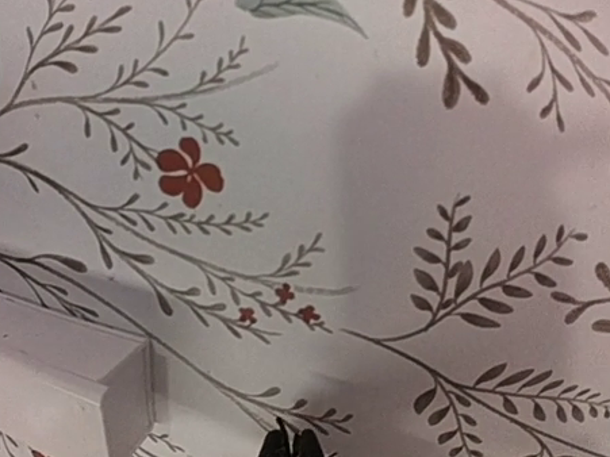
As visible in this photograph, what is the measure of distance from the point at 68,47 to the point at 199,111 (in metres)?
0.037

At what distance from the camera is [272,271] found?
0.301 feet

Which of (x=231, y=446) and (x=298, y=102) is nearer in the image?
(x=298, y=102)

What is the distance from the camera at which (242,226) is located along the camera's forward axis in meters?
0.090

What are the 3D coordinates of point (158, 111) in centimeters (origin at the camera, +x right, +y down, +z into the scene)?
(-2.9, -2.4, 8.8)

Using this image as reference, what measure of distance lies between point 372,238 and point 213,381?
0.050 metres

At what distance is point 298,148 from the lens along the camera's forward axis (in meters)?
0.084

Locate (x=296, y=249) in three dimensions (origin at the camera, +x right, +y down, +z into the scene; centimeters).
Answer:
(-0.2, 0.4, 8.9)

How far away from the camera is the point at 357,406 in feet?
0.314

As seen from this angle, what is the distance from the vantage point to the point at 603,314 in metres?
0.080

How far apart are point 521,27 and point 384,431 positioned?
0.087m

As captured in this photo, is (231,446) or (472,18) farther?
(231,446)

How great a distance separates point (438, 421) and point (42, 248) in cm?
10.3

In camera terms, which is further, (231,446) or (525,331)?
(231,446)

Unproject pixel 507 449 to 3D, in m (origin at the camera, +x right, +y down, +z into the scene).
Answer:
(0.047, 0.051, 0.091)

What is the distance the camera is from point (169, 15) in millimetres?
82

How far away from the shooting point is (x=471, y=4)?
0.071 metres

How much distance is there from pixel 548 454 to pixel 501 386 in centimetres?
2.6

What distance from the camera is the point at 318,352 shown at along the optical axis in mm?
94

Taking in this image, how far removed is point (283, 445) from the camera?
0.284 ft
